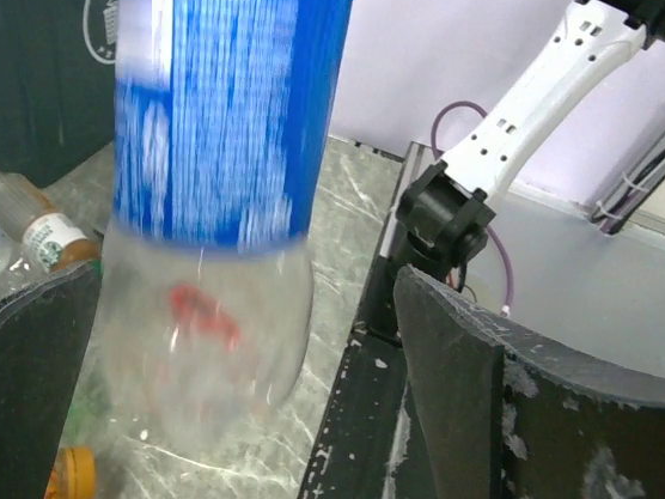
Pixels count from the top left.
From the fingertips, the distance to the orange bottle at 74,472 comes to twenty-nine centimetres.
